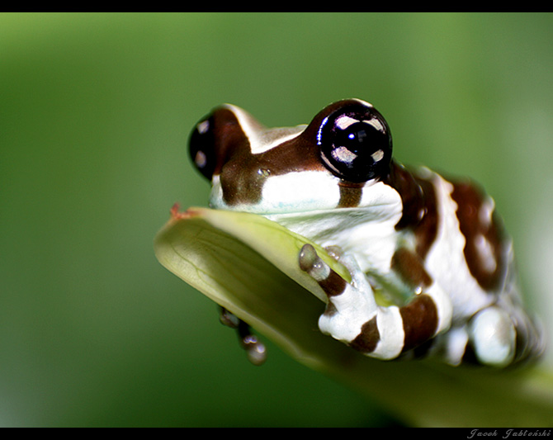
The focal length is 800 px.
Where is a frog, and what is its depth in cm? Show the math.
Pixel: (377, 234)
Opposite edges: (211, 111), (538, 356)
Span in pixels = √((538 - 211)² + (356 - 111)²) = 409 px
Real span ≈ 2.8 cm
Depth = focal length × real span / span in pixels = 800 × 2.8 / 409 = 5.5 cm
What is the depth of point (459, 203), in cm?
6.4
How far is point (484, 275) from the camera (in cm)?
6.4
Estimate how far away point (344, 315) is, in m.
0.050
